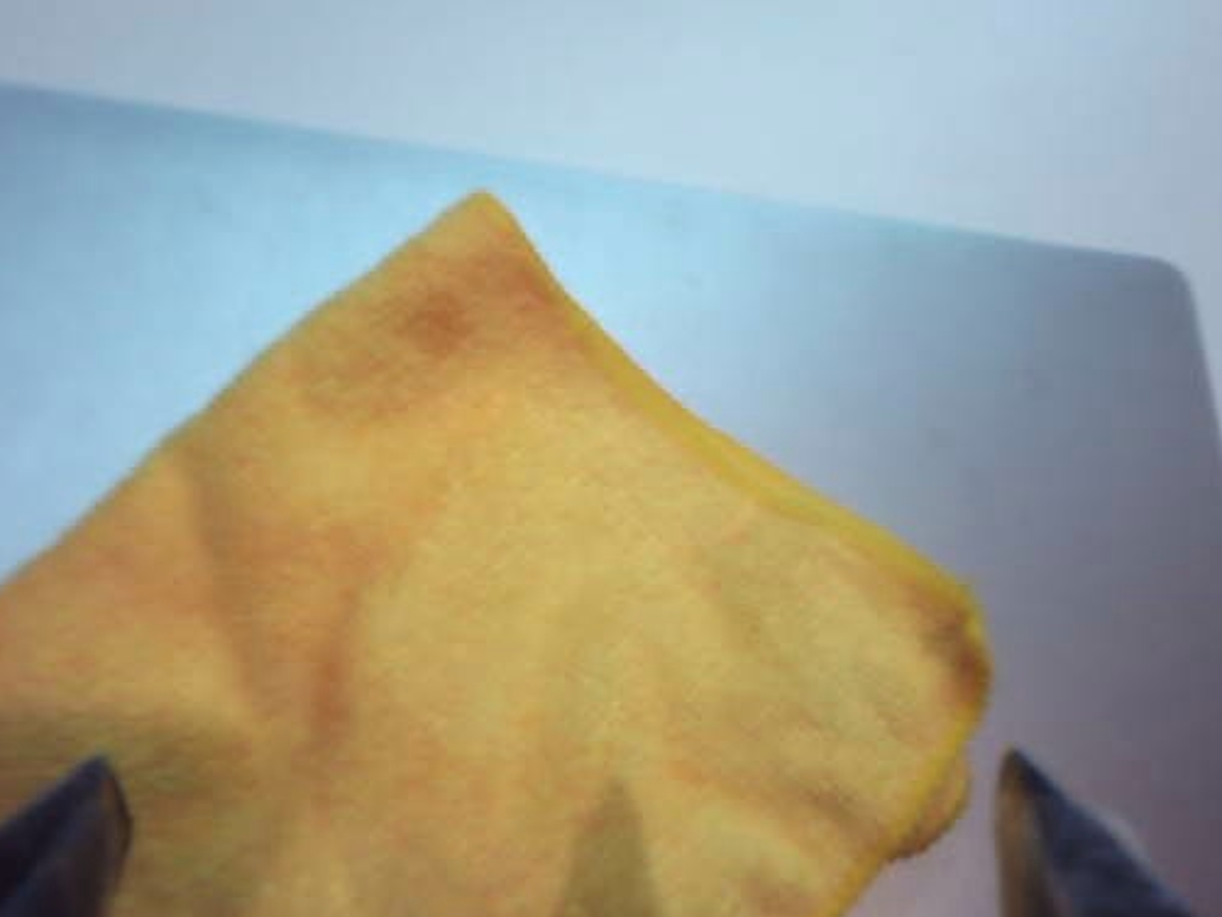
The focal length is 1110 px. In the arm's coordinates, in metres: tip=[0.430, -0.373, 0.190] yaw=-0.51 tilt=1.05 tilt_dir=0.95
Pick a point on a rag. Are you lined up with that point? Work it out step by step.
Rag: pixel (448, 605)
Going straight down, the gripper lands at: (482, 894)
Error right in the image ≈ -0.011 m
Error up in the image ≈ 0.046 m
Image right, in the arm's axes = (cos(yaw), sin(yaw)) = (cos(-0.51), sin(-0.51)) = (0.873, -0.488)
Image up, in the arm's axes = (-sin(yaw), cos(yaw)) = (0.488, 0.873)
Move = error right × image right + error up × image up = -0.011 × (0.873, -0.488) + 0.046 × (0.488, 0.873) = (0.013, 0.046) m
Target = tip + move = (0.430, -0.373) + (0.013, 0.046) = (0.443, -0.327) m
Distance to move = √(0.013² + 0.046²) = 0.048 m
Lined up (within 0.02 m)? 0.048 ≥ 0.02, so no
